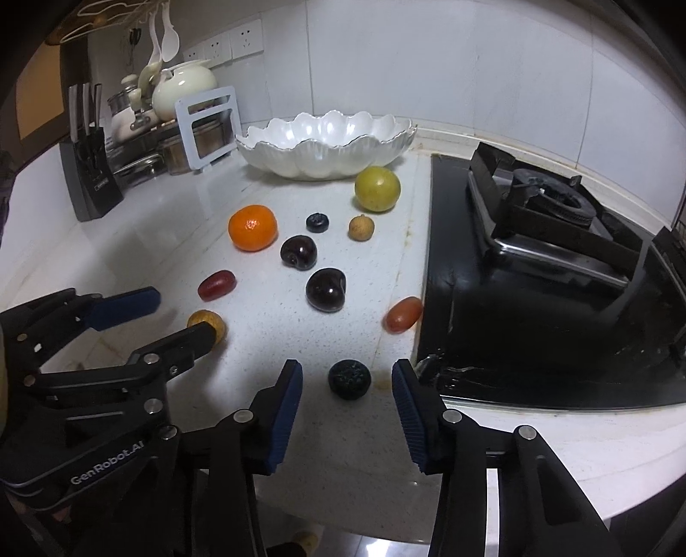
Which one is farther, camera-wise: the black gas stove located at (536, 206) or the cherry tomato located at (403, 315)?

The black gas stove lies farther out.

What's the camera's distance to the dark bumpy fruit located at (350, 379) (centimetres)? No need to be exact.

Approximately 13 centimetres.

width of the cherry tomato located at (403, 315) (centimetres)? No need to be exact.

Maybe 2 centimetres.

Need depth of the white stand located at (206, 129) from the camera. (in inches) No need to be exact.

16 inches, roughly.

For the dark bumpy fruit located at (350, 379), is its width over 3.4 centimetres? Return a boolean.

False

